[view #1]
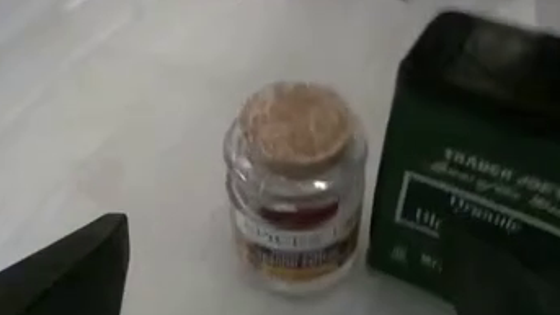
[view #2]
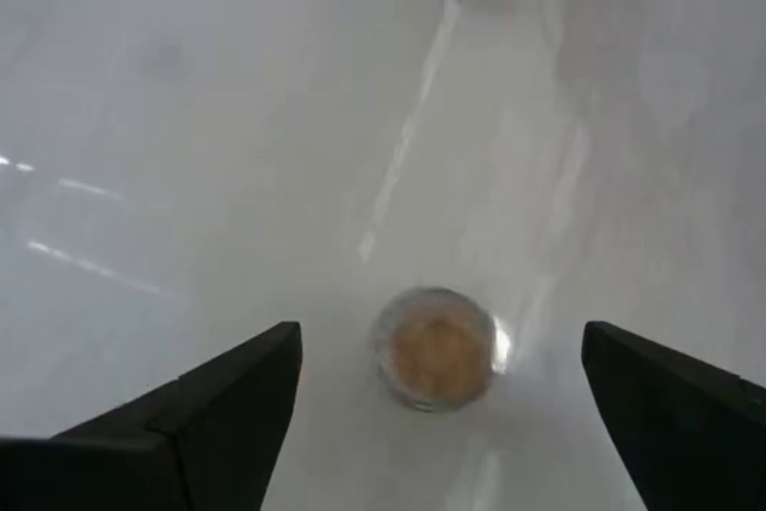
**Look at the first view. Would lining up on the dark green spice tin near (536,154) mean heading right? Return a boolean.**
True

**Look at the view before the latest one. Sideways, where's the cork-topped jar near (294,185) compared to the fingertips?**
Right 0.4 centimeters.

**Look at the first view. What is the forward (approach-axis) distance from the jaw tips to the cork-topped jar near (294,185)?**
2.5 centimeters.

